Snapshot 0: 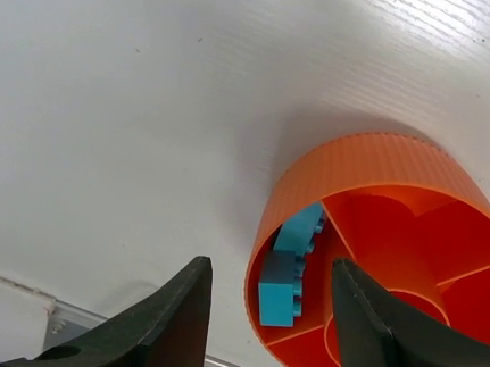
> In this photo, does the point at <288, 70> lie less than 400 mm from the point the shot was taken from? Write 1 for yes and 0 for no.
1
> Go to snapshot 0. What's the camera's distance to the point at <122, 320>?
93 mm.
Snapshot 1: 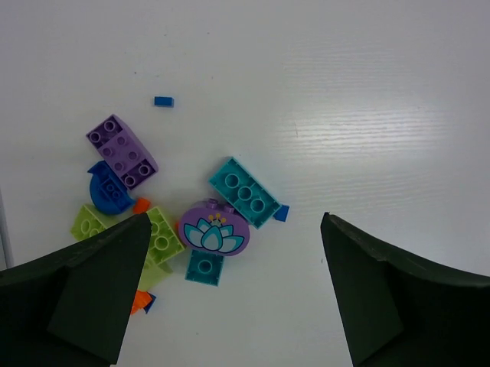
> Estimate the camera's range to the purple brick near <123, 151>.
261 mm.
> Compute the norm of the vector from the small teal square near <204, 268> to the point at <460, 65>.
308 mm.
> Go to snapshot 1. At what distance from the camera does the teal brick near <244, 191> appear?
271 mm.
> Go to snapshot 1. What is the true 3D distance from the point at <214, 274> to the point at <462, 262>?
252 mm.
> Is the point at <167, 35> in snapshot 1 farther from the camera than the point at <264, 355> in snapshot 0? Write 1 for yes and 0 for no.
0
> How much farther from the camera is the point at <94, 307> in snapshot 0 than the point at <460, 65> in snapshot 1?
111 mm.
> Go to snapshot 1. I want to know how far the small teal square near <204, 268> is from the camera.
277 mm.
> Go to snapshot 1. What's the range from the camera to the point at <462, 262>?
305 mm.
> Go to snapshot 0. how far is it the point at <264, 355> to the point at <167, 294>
313 mm.
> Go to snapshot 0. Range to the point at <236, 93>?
291 mm.
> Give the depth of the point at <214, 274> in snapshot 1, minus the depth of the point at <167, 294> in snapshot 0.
170 mm.
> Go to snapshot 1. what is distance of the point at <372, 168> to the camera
291 mm.
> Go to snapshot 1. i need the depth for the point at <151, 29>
270 mm.
